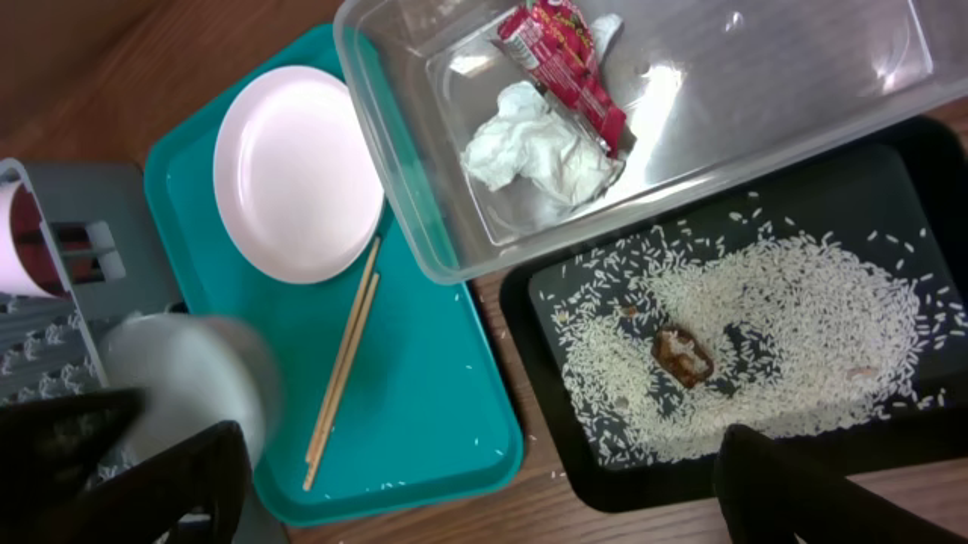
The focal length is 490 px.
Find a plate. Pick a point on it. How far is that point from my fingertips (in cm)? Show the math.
Where the fingertips would meet: pixel (478, 449), depth ≈ 9.5 cm
Plate: pixel (297, 182), depth ≈ 44.7 cm
Ahead = object depth − fingertip depth = 44.7 − 9.5 = 35.2 cm
Right of the fingertips ≈ -16.6 cm
Down from the fingertips ≈ -11.5 cm
Distance = √(ahead² + right² + down²) = √(35.2² + (-16.6)² + (-11.5)²) = 40.6 cm
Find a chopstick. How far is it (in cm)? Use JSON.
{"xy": [371, 259], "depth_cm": 42.4}
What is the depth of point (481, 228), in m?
0.384
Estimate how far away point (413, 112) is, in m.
0.379
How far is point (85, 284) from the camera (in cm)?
44.2
